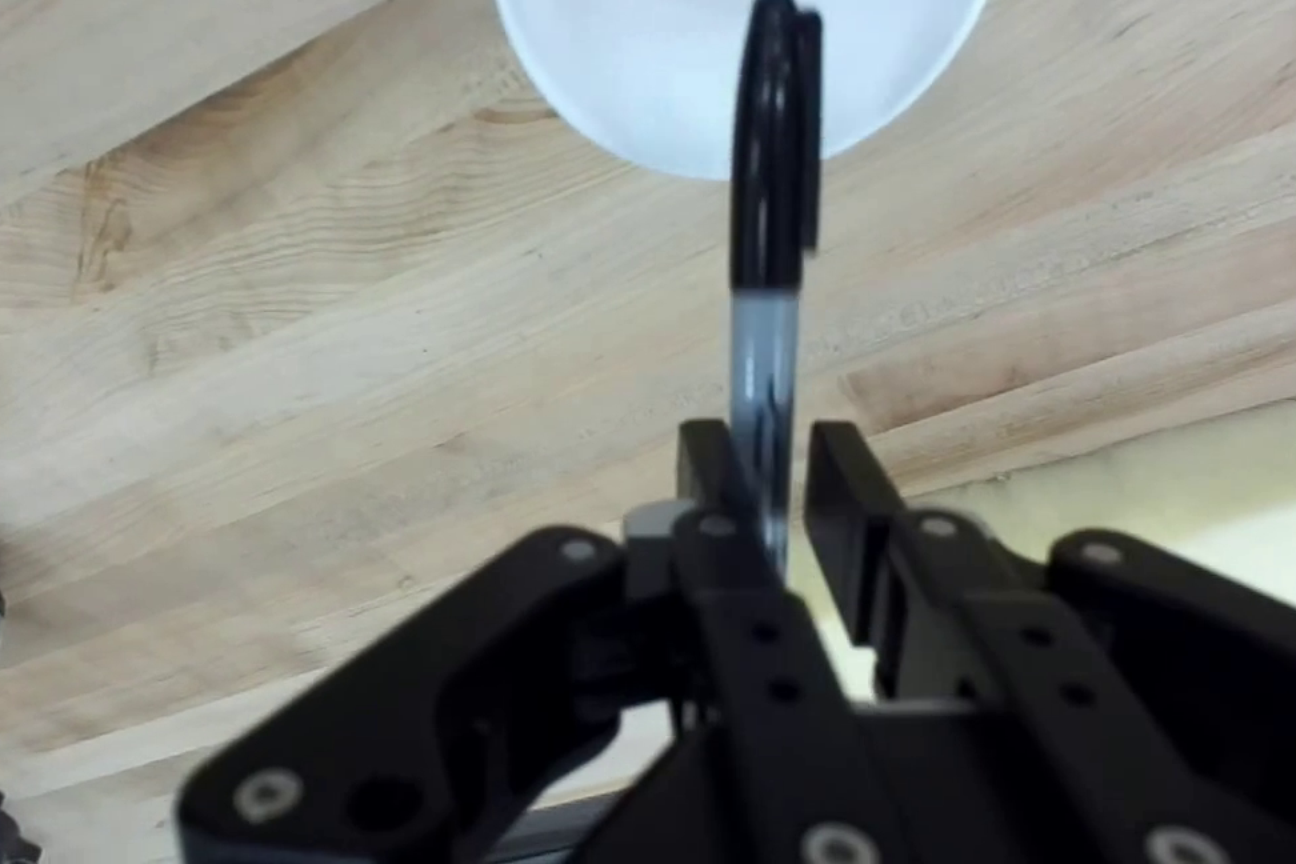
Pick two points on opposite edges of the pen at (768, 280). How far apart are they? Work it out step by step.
Real size ≈ 1.1 cm
Edges: (730, 280), (802, 281)
Size in pixels = √((802 - 730)² + (281 - 280)²) = 72 px
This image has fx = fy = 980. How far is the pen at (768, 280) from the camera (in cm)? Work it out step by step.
Depth = focal length × real size / size in pixels = 980 × 1.1 / 72 = 15.0 cm
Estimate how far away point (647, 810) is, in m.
0.084
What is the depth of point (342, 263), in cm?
34.7
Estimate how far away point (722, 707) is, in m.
0.087
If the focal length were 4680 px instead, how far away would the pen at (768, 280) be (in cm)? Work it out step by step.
Depth = focal length × real size / size in pixels = 4680 × 1.1 / 72 = 71.5 cm
